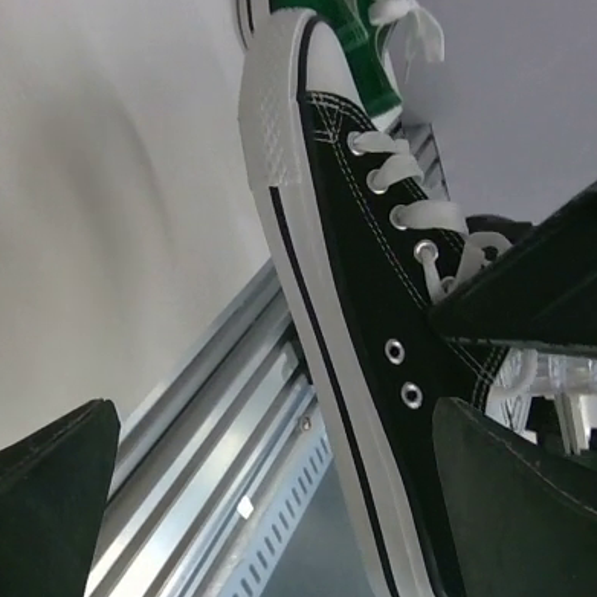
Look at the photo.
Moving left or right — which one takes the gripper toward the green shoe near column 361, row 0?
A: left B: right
B
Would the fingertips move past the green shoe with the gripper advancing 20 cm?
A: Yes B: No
B
